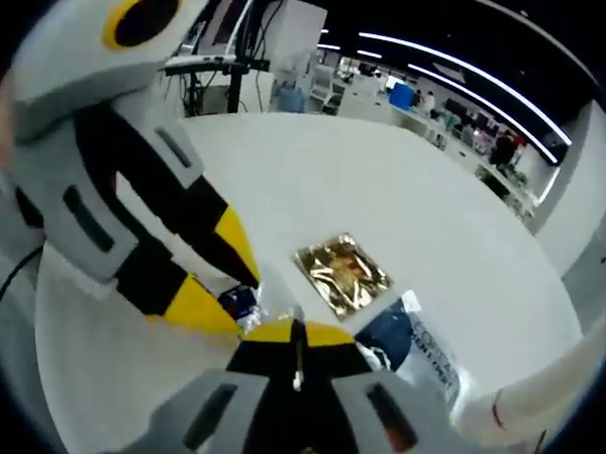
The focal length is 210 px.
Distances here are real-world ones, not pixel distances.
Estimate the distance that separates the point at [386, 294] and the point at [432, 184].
0.331 metres.
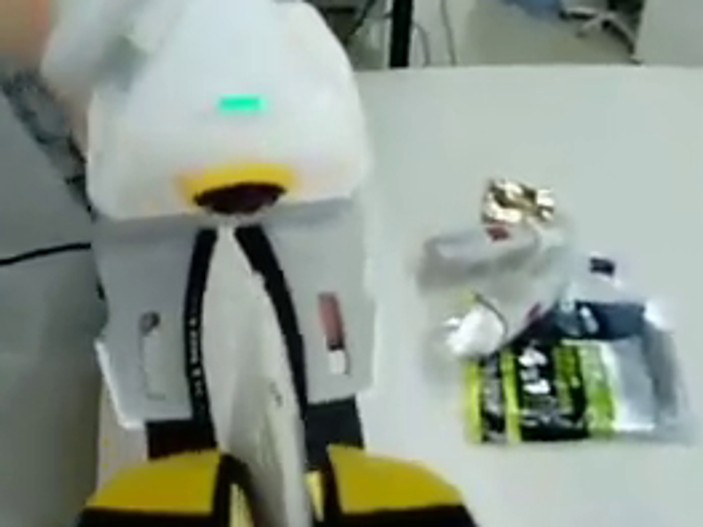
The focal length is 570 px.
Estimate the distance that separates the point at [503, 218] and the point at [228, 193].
0.364 metres.
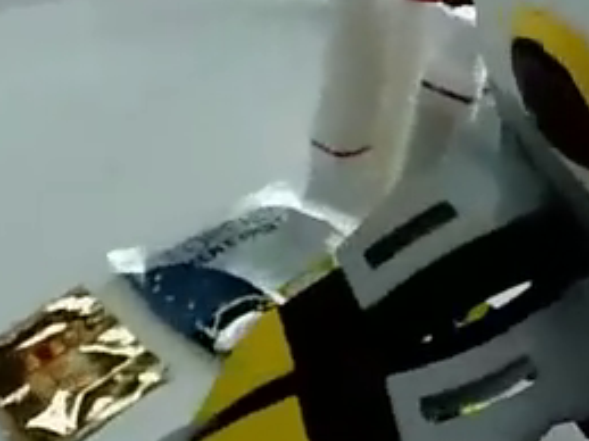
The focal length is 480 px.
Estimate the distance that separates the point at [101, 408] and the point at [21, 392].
0.031 metres.
